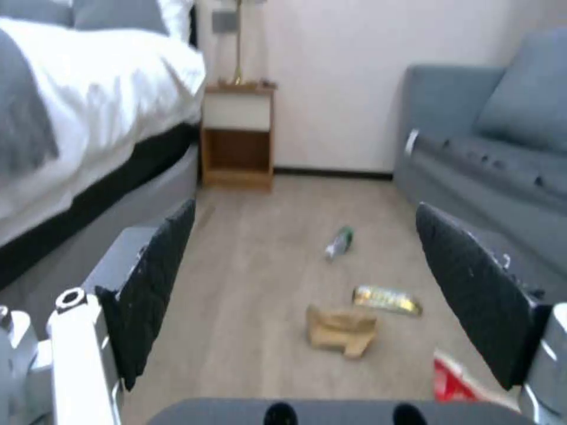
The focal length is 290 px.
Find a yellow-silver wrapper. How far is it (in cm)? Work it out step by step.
Position in the image: (387, 300)
Endpoints: (352, 293), (421, 306)
Span in the image = √((421 - 352)² + (306 - 293)²) = 70 px
Physical span ≈ 21.0 cm
Depth = focal length · physical span / span in the image = 290 · 21.0 / 70 = 87.0 cm
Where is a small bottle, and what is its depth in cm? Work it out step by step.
Position in the image: (339, 241)
Endpoints: (329, 258), (351, 229)
Span in the image = √((351 - 329)² + (258 - 229)²) = 36 px
Physical span ≈ 15.0 cm
Depth = focal length · physical span / span in the image = 290 · 15.0 / 36 = 120.8 cm
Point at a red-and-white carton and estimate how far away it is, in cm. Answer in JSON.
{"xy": [458, 383], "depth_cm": 60.3}
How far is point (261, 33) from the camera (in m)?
1.813
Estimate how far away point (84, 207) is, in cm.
76.4
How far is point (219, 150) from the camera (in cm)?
193.4
